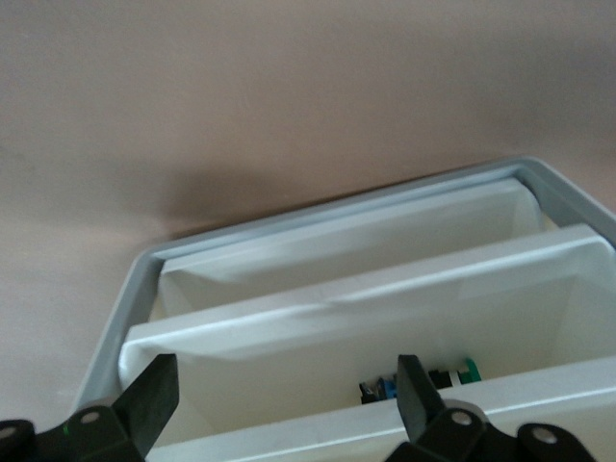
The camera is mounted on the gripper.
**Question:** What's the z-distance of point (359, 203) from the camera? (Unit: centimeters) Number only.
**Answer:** 25.2

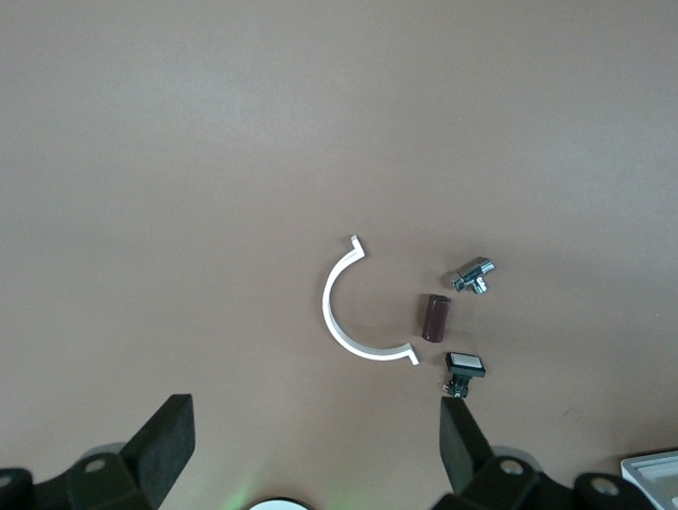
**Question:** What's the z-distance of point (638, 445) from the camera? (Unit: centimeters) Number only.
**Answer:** 61.7

